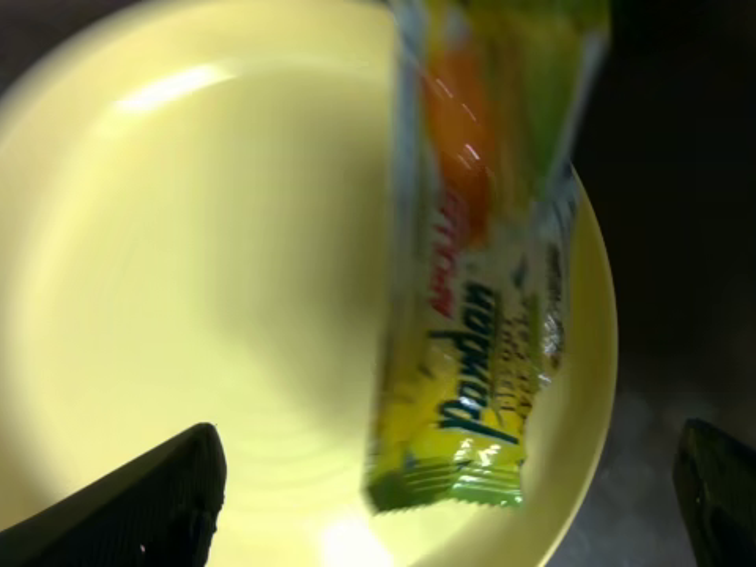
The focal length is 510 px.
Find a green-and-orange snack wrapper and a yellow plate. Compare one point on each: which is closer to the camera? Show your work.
Green-and-orange snack wrapper: pixel (498, 55), depth ≈ 11.7 cm
Yellow plate: pixel (166, 205), depth ≈ 15.5 cm
Depths: 11.7 < 15.5
Closer to the camera: green-and-orange snack wrapper
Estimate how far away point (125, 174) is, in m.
0.153
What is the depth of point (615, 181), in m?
0.148
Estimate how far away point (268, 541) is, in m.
0.147
